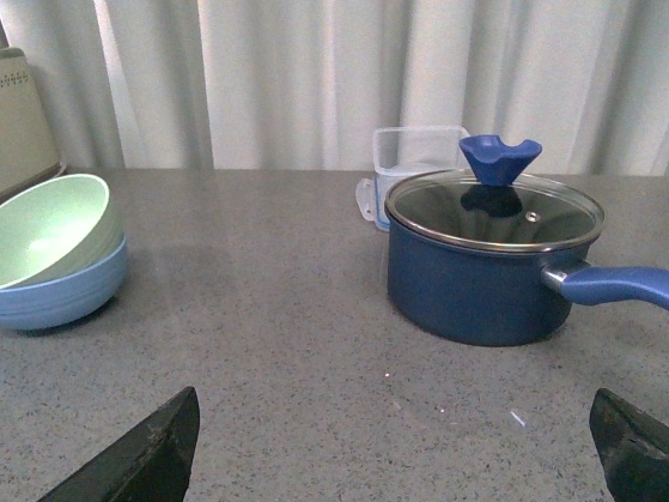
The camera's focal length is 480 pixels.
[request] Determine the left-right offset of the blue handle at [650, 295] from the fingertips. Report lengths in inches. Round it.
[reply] right 6in
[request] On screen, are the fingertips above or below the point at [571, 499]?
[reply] above
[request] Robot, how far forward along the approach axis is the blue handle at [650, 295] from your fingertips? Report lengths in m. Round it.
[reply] 0.15m
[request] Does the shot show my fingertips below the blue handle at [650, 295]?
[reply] yes
